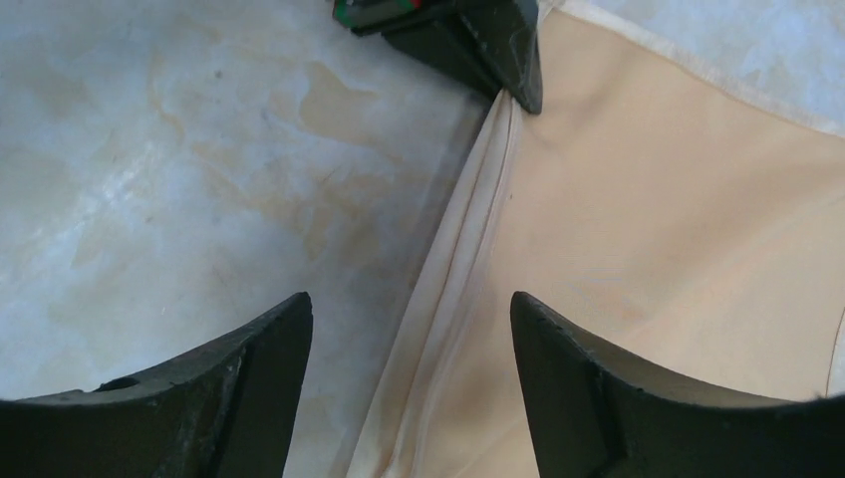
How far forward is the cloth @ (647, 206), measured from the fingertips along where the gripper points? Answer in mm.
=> Counting only the direction the gripper points, the cloth @ (647, 206) is ahead of the jaw tips by 71 mm.
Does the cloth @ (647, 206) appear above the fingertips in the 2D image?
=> Yes.
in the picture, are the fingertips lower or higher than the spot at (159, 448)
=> In the picture, the fingertips appear higher than the spot at (159, 448).
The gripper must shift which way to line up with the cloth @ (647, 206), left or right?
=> Measured against the claw, the cloth @ (647, 206) lies right.
